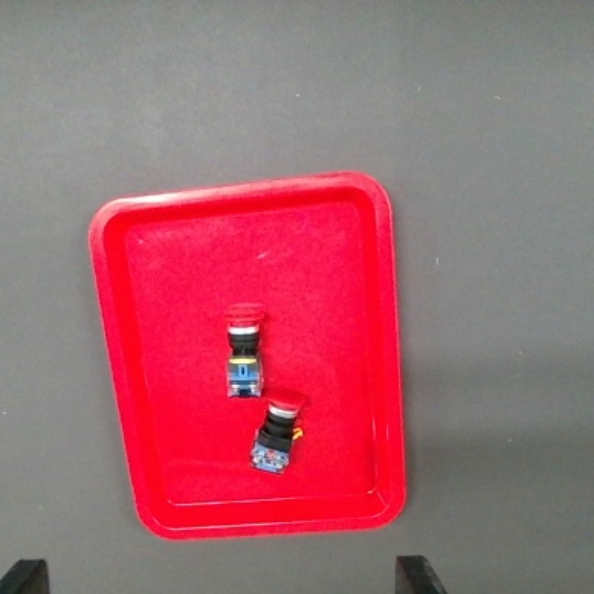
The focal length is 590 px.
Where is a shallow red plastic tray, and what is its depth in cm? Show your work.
Pixel: (300, 248)
Edge pixels: (237, 186), (266, 533)
Span in the image = sqrt((266 - 237)**2 + (533 - 186)**2) = 348 px
Actual span ~ 33.0 cm
Depth = focal length * actual span / span in the image = 590 * 33.0 / 348 = 55.9 cm
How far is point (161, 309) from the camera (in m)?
0.56
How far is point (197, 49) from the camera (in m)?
0.50
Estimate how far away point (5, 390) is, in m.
0.60
